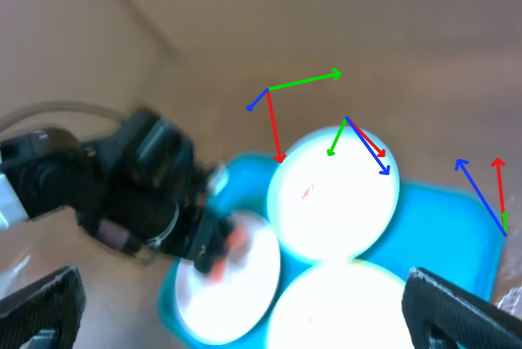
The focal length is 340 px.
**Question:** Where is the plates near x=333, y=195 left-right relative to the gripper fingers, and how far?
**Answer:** Right by 0.124 m

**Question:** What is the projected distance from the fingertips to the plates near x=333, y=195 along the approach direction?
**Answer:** 0.333 m

